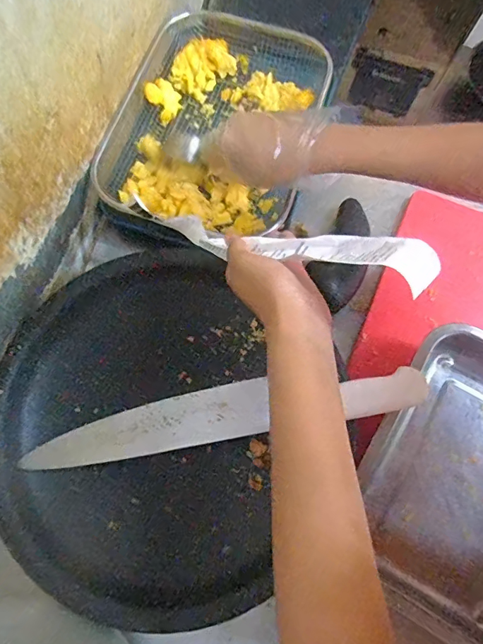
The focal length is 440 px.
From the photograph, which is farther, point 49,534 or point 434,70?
point 434,70

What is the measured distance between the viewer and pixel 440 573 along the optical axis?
409 millimetres

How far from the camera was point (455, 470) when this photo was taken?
0.44m

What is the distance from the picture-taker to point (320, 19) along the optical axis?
0.93m

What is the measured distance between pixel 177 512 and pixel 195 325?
0.592 feet

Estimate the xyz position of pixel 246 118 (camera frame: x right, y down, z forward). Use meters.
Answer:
(0.005, -0.188, 0.409)

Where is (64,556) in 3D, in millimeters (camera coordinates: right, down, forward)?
(-152, 201, 379)

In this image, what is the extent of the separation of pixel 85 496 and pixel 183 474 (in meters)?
0.09

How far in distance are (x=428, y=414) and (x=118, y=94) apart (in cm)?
47.0

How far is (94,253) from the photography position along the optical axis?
1.746 feet

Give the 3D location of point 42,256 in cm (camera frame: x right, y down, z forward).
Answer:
(-19.4, -6.4, 43.1)

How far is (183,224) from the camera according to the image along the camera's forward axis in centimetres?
40.9

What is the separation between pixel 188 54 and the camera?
0.55m

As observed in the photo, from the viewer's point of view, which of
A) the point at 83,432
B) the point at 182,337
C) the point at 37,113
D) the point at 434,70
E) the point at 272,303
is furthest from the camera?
the point at 434,70

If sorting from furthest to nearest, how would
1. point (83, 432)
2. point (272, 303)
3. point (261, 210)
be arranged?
point (261, 210) → point (83, 432) → point (272, 303)

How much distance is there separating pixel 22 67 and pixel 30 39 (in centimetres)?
2.2

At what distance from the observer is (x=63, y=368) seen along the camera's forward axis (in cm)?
44.2

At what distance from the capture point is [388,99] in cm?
113.5

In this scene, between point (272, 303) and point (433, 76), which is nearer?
point (272, 303)

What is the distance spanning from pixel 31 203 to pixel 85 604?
1.117 ft

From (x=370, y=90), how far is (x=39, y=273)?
1.02 m

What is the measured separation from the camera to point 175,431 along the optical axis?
15.81 inches

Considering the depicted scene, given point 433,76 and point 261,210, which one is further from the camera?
point 433,76
